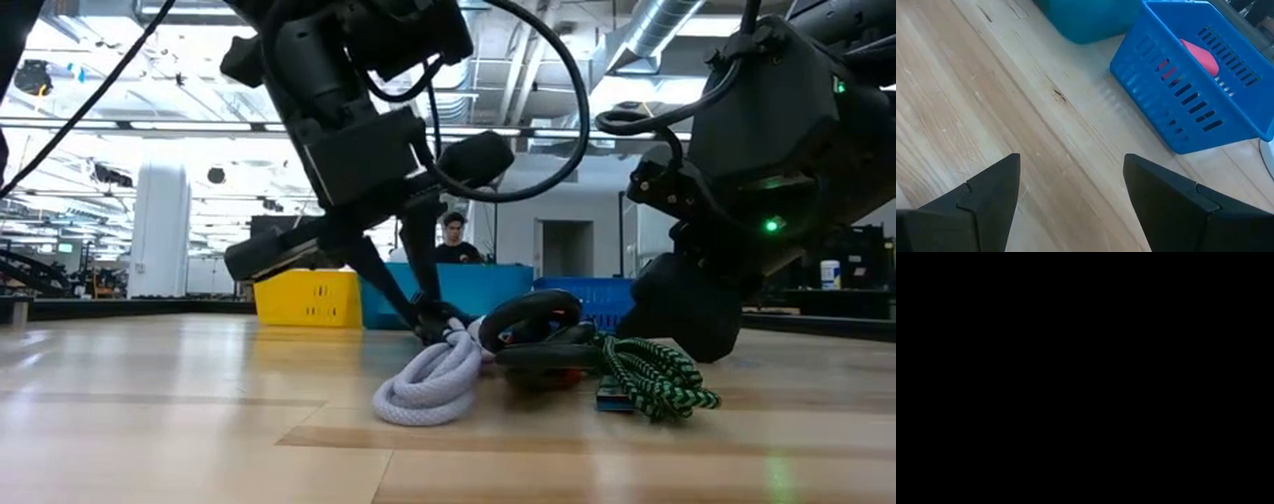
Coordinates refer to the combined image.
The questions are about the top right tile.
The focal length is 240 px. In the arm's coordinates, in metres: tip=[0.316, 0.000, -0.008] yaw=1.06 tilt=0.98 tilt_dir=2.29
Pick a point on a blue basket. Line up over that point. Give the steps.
Blue basket: pixel (1226, 112)
Going straight down, the gripper lands at: (1051, 176)
Error right in the picture ≈ 0.088 m
Error up in the picture ≈ 0.037 m
Picture right, in the arm's axes = (cos(yaw), sin(yaw)) = (cos(1.06), sin(1.06)) = (0.489, 0.872)
Picture up, in the arm's axes = (-sin(yaw), cos(yaw)) = (-0.872, 0.489)
Move = error right × picture right + error up × picture up = 0.088 × (0.489, 0.872) + 0.037 × (-0.872, 0.489) = (0.011, 0.095) m
Goal = tip + move = (0.316, 0.000) + (0.011, 0.095) = (0.327, 0.095) m
Length of the move = √(0.011² + 0.095²) = 0.096 m
Lined up before the move (within 0.02 m)? 0.096 ≥ 0.02, so no
